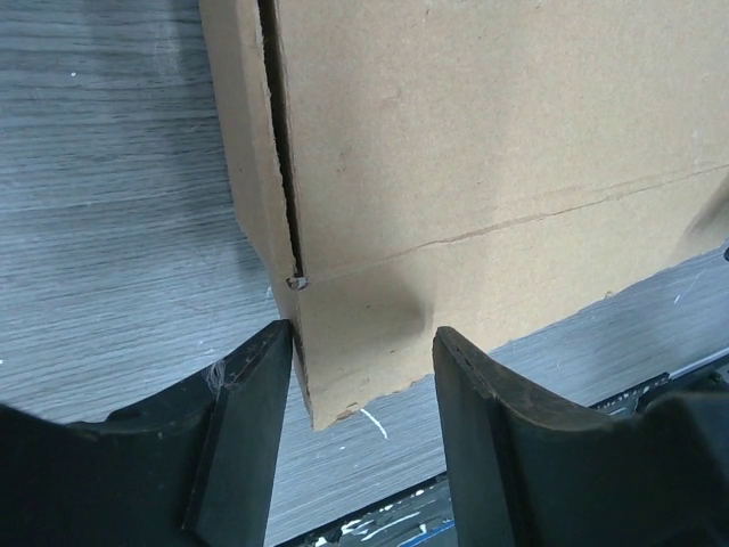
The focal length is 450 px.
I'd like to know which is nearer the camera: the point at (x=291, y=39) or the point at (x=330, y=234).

Of the point at (x=291, y=39) and the point at (x=330, y=234), the shallower in depth is the point at (x=291, y=39).

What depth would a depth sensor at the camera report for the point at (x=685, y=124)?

Measured from the camera, the point at (x=685, y=124) is 16.9 cm away.

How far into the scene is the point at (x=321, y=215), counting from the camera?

Relative to the camera, the point at (x=321, y=215) sits at a depth of 11.1 cm.

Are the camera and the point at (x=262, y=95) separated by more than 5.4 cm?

yes

